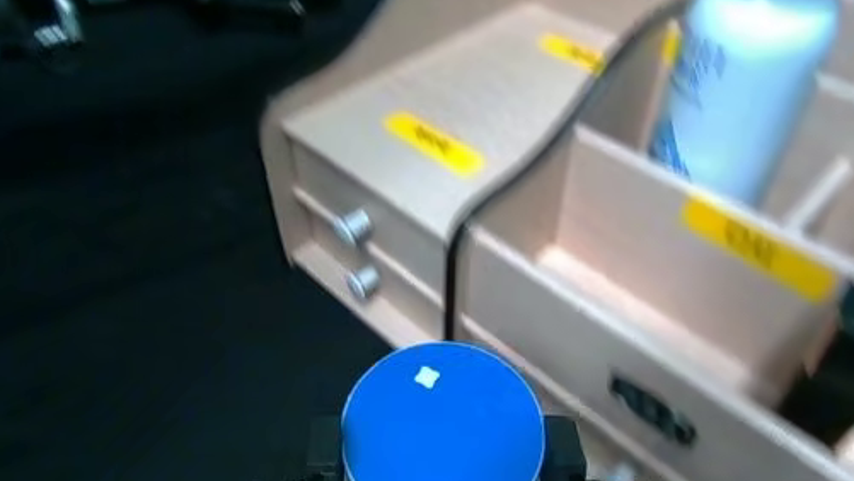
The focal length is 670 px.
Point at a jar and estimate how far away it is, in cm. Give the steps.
Pixel: (440, 439)
Edge pixels: (343, 462), (542, 462)
Apparent size = 542 - 343 = 199 px
Physical size ≈ 4.4 cm
Depth = focal length * physical size / apparent size = 670 * 4.4 / 199 = 14.8 cm
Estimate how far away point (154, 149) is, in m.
0.42
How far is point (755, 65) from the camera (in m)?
0.20
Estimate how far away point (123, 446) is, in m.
0.27
